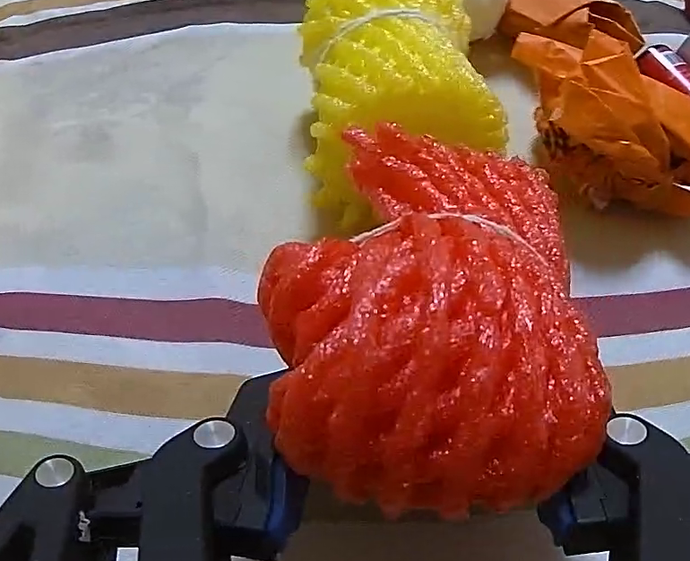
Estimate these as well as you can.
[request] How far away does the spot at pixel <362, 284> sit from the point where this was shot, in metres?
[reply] The spot at pixel <362, 284> sits about 0.079 m away.
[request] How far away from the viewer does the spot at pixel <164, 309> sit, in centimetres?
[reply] Approximately 13.9 cm.
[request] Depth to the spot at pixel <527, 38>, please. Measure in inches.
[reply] It's about 5.3 in away.
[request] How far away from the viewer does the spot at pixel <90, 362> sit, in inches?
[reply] About 5.2 in.
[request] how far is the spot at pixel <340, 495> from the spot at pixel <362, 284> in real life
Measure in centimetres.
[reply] Around 3.2 cm.
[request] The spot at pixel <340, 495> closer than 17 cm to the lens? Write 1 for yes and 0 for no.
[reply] 1
